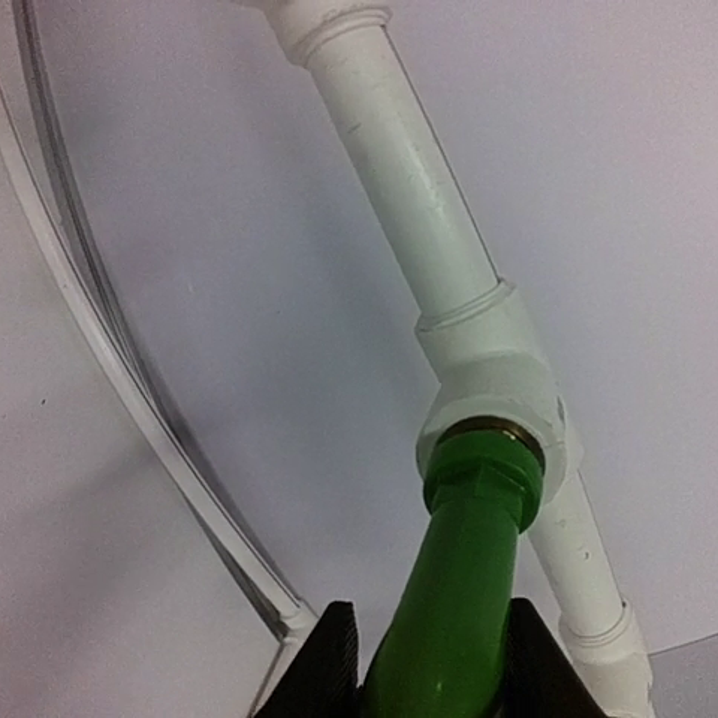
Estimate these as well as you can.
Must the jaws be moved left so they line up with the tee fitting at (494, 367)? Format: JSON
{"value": false}
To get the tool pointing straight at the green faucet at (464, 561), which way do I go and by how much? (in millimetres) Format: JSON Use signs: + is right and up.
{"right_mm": 4, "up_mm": 17}
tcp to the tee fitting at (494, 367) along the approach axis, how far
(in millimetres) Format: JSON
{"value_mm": 59}
